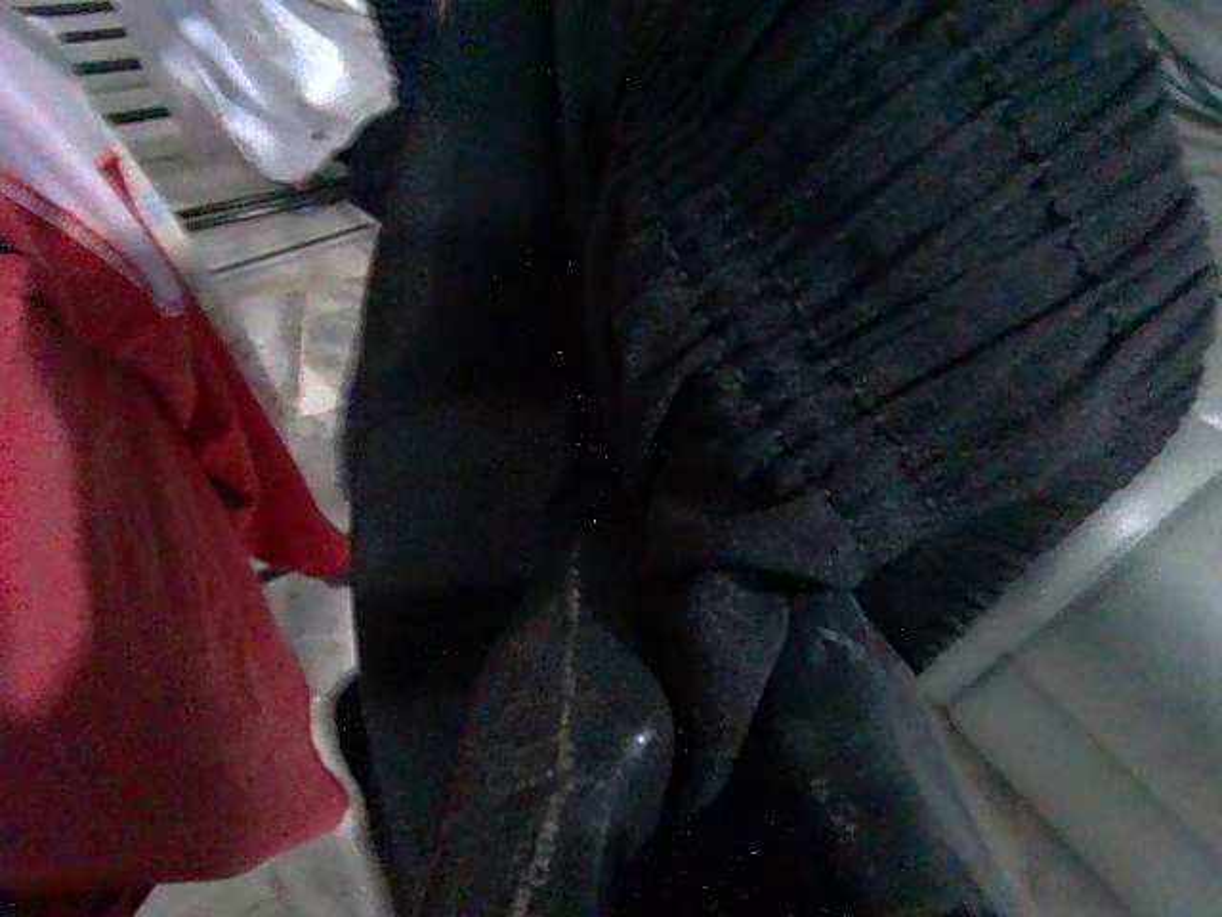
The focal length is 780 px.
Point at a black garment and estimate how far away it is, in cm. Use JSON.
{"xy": [837, 285], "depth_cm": 6.2}
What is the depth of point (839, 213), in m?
0.061
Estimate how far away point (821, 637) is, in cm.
6.0
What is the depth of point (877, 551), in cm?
6.3
